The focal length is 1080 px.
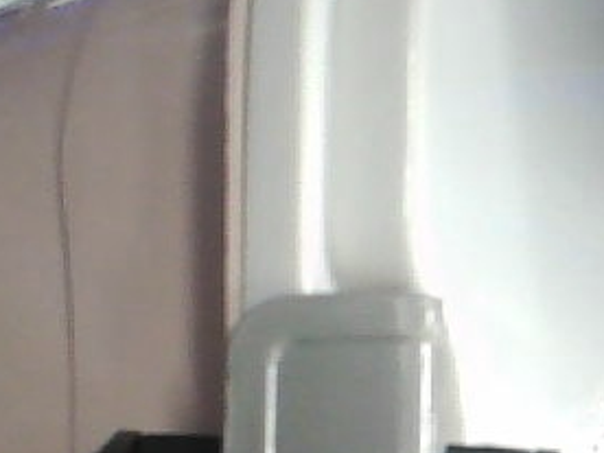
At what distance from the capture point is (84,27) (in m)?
0.15

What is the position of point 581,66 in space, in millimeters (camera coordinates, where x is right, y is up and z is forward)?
(48, 27, 186)

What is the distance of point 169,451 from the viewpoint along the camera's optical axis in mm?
105

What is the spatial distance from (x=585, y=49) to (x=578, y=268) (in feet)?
0.12

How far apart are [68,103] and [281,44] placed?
0.121 ft

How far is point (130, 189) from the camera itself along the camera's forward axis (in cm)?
13.9

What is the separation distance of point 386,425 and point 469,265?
0.169ft

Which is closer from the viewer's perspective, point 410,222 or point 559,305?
point 410,222

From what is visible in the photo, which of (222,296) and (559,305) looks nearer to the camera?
(222,296)

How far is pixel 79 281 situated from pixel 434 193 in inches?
1.90

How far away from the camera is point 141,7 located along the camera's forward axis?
0.14 m

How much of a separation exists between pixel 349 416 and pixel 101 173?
5.9 centimetres

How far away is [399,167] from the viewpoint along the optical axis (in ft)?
0.39

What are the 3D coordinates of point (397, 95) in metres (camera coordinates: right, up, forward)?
(0.011, 0.015, 0.123)

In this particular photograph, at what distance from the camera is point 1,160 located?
6.04 inches

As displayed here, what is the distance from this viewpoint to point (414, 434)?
97 millimetres

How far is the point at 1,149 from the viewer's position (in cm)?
15.4

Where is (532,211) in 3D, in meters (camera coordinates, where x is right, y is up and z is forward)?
(0.035, 0.002, 0.164)

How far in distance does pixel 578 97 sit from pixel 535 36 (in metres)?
0.02

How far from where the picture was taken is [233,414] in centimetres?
10.1
